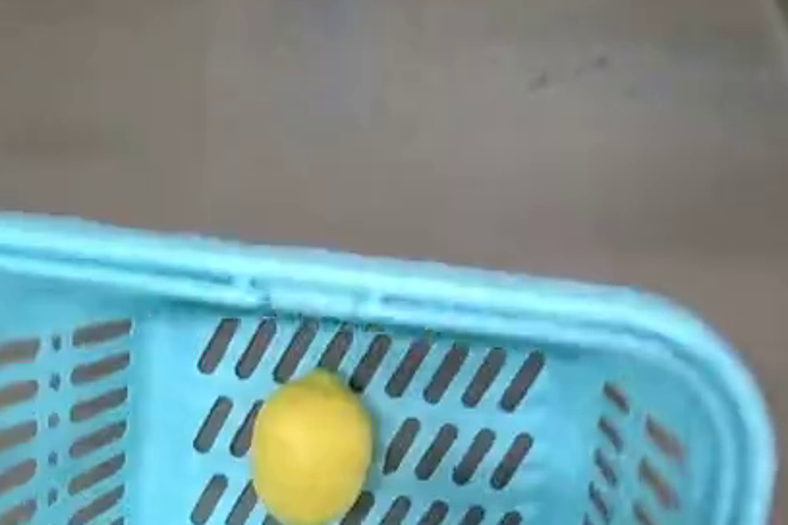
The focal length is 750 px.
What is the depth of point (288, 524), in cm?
39.4
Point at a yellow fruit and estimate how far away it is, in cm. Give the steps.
Position in the image: (313, 452)
Edges: (279, 386), (344, 517)
Size in the image = sqrt((344 - 279)^2 + (517 - 386)^2) = 146 px
Actual size: about 7.8 cm
Depth = focal length * actual size / size in the image = 750 * 7.8 / 146 = 40.1 cm
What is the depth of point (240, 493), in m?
0.442
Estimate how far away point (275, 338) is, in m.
0.426
